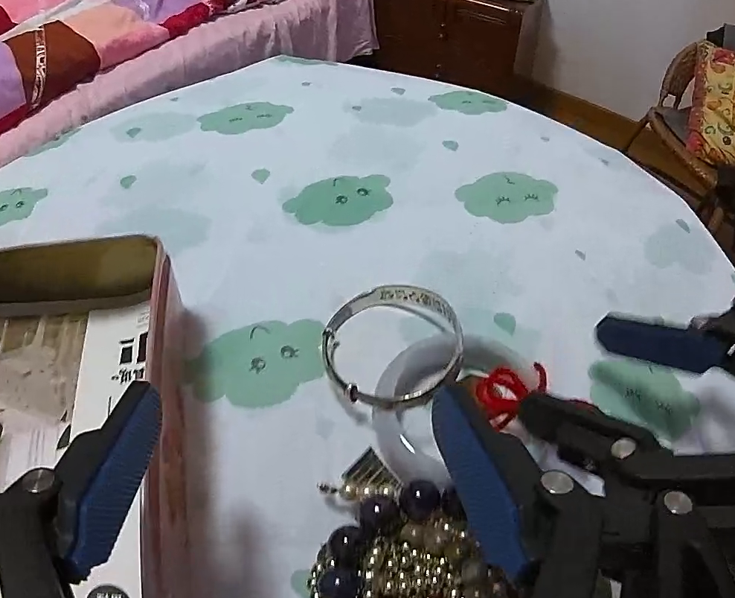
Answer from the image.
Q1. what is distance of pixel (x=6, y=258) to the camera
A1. 16.9 centimeters

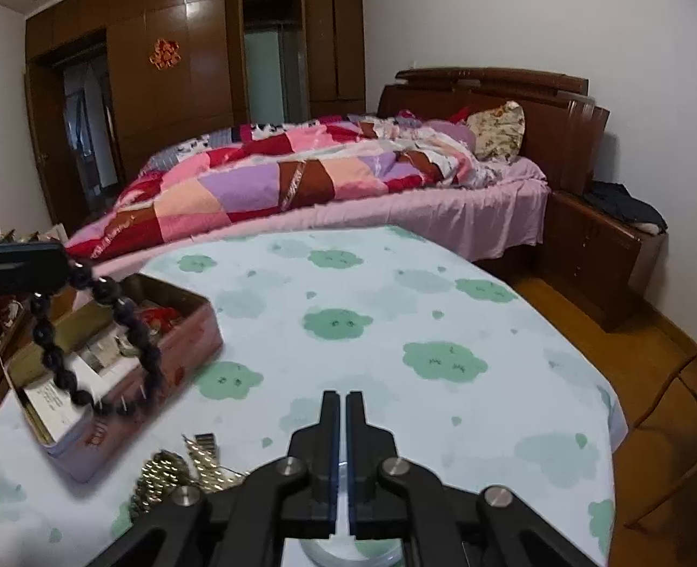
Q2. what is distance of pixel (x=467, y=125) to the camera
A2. 161.7 centimeters

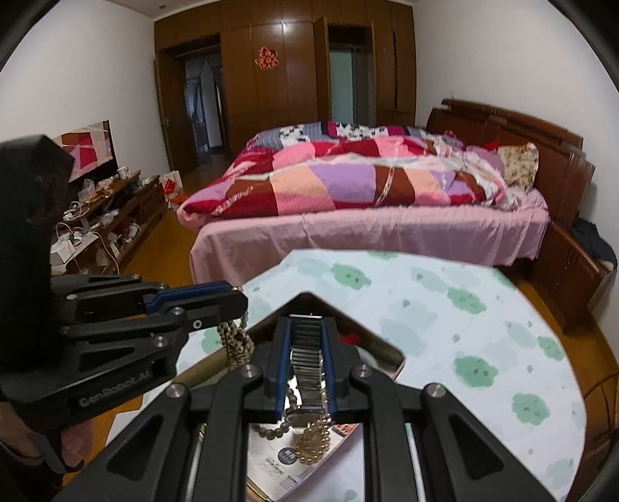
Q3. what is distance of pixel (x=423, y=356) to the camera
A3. 24.9 centimeters

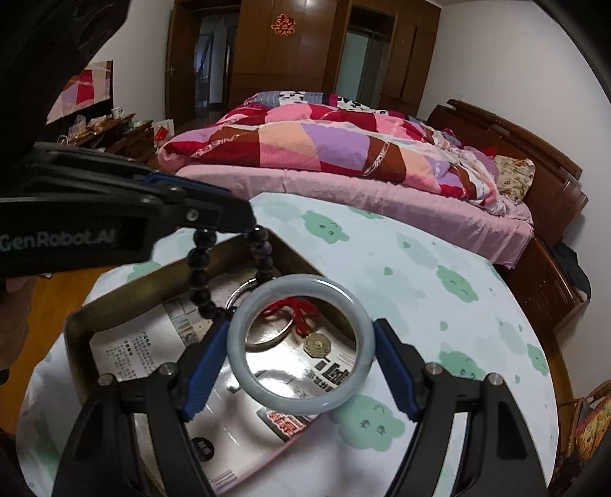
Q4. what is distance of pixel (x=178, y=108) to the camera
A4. 254.1 centimeters

